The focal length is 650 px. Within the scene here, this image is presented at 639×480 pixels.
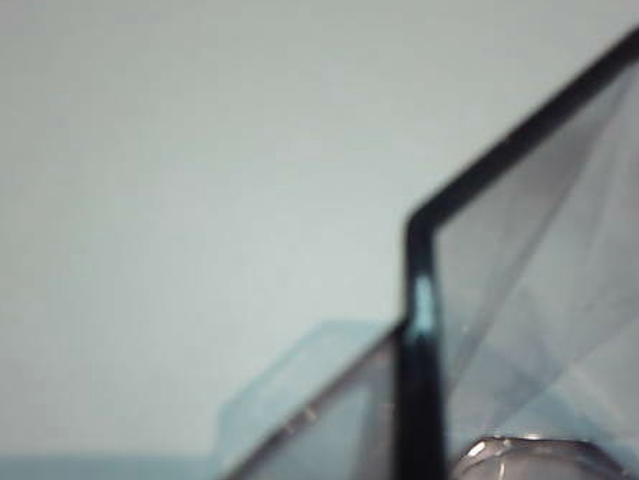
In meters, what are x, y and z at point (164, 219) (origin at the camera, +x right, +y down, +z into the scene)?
(-0.042, -0.006, 0.174)

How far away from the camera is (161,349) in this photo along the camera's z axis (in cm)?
15.4

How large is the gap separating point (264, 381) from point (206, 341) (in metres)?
0.018

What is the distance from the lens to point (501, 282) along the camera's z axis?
16.2cm

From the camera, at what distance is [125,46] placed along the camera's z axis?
0.688ft

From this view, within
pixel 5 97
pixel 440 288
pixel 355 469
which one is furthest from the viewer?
pixel 5 97

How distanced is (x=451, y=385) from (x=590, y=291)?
4.4 cm

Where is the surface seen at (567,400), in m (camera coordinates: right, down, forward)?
(0.055, 0.036, 0.147)

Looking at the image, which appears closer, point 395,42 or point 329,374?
point 329,374

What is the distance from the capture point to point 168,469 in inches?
5.47

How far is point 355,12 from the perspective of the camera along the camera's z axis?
217 mm

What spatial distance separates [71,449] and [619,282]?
13.6cm

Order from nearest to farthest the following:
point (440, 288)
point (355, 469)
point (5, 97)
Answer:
point (355, 469) < point (440, 288) < point (5, 97)

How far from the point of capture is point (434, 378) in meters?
0.149

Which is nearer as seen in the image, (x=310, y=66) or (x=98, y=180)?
(x=98, y=180)

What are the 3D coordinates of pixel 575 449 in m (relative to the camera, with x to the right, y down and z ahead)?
(0.055, 0.045, 0.142)

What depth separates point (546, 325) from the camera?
6.15 inches

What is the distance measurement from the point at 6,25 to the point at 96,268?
104mm

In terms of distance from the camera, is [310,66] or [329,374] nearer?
[329,374]

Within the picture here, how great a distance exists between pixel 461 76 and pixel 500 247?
2.40 inches

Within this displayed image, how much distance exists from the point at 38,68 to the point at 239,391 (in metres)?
0.127

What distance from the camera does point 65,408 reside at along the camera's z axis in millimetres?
146

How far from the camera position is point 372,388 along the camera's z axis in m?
0.148
